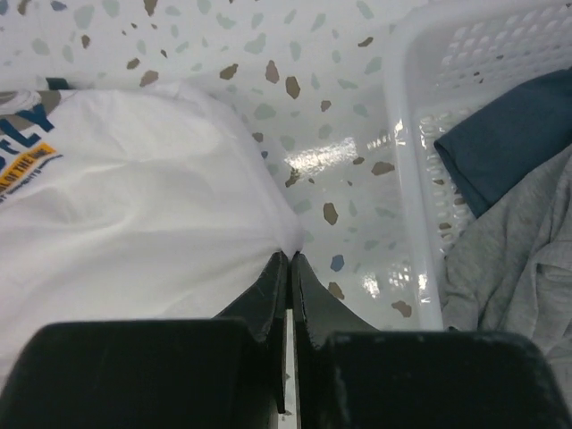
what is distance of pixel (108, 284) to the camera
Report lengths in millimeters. 293 millimetres
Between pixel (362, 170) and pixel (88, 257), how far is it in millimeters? 247 millimetres
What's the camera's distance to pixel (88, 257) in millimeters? 292 millimetres
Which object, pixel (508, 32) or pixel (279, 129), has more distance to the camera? pixel (279, 129)
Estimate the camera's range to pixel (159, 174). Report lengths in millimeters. 285 millimetres
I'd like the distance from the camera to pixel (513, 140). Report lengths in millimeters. 278 millimetres
